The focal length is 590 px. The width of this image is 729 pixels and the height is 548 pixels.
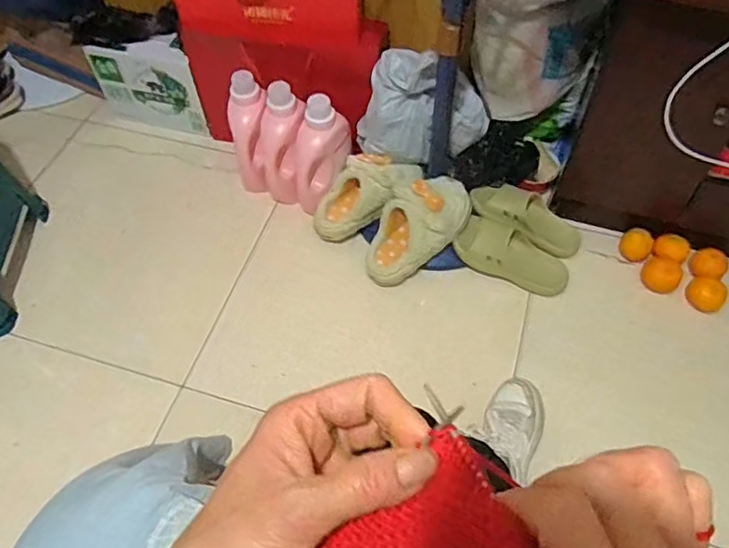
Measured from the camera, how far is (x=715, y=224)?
51.84 inches

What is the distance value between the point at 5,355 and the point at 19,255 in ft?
0.767

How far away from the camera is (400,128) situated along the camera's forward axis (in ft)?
3.858

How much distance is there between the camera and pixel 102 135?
1.516 meters

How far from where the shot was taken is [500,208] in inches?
47.94

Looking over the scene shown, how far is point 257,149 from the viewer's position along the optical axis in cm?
126.4

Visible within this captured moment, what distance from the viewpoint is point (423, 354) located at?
3.840 ft

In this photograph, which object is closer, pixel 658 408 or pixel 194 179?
pixel 658 408

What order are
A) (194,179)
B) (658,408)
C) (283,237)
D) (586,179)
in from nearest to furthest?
(658,408) < (586,179) < (283,237) < (194,179)

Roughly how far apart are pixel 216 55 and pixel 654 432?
112.8cm

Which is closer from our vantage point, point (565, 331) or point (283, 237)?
point (565, 331)

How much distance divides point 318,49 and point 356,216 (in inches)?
13.43

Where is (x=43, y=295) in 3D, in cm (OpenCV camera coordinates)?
(-68.8, 4.7, 126.7)

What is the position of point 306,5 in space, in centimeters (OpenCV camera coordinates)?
(-11.0, -50.9, 111.9)

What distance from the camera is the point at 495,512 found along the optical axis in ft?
0.638

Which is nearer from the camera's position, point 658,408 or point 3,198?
point 658,408

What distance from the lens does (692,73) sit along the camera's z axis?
86.9 cm

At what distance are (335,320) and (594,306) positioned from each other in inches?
20.49

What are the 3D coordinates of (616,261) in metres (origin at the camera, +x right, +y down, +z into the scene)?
(0.529, -0.026, 1.238)

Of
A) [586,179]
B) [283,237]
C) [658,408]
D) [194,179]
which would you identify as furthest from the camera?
[194,179]

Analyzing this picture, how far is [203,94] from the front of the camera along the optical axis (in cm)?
135.9

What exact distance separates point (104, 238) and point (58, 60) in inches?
20.05

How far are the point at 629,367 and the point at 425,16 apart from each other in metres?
0.806
